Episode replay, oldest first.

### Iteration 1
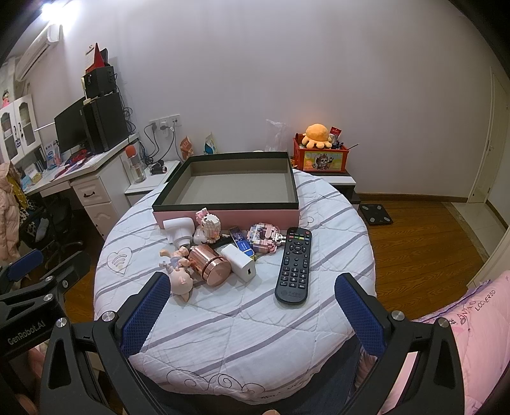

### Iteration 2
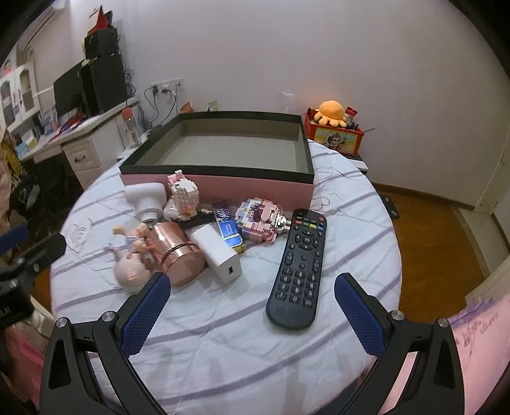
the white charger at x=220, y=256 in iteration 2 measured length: 61 mm
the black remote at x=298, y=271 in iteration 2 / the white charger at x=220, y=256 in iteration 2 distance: 76 mm
